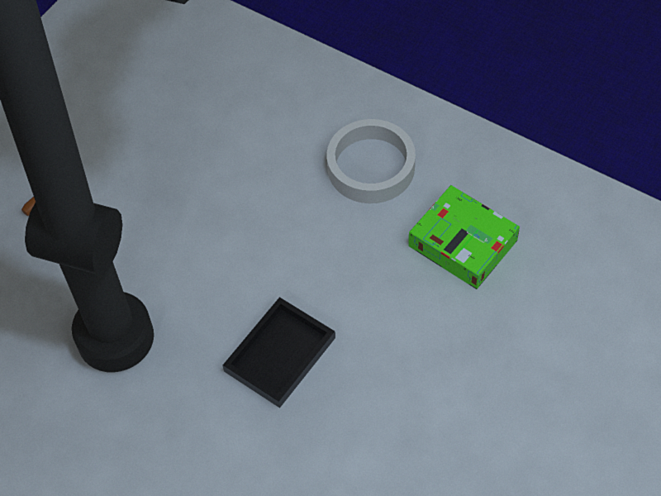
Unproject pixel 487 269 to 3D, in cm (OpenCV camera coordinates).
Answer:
(15.7, 2.1, 122.2)

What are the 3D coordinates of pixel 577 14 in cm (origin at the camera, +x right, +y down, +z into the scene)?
(46.0, -43.5, 228.2)

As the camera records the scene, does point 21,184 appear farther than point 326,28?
No

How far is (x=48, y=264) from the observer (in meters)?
1.264

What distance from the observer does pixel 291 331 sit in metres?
1.209

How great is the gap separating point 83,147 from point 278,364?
35.0 cm

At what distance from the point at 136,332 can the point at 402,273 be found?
274mm

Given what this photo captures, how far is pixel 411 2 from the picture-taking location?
231.2cm

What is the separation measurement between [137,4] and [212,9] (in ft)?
0.298

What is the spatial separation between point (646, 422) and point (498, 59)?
1196mm

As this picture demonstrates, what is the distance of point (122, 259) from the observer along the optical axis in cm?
126.4

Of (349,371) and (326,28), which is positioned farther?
(326,28)

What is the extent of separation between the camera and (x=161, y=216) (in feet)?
4.236

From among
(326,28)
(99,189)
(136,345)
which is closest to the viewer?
(136,345)

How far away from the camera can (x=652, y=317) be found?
120.7 centimetres

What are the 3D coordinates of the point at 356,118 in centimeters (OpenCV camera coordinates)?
(2.9, -14.3, 135.1)

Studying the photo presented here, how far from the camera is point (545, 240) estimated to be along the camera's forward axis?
125.8 cm

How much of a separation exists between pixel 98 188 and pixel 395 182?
1.045ft

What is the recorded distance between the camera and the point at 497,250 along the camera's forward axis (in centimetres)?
122.0

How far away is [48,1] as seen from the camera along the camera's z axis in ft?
7.702

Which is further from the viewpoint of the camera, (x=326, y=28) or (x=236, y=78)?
(x=326, y=28)

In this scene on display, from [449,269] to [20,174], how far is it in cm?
47.6

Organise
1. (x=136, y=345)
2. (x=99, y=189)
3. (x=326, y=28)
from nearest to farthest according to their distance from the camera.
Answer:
1. (x=136, y=345)
2. (x=99, y=189)
3. (x=326, y=28)
